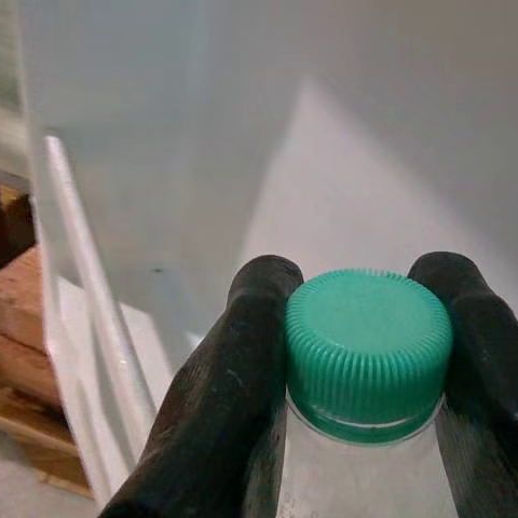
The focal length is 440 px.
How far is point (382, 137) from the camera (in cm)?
15.5
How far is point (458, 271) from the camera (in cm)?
8.6
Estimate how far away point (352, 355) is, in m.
0.066
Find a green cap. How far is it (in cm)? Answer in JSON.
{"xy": [369, 334], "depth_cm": 7.0}
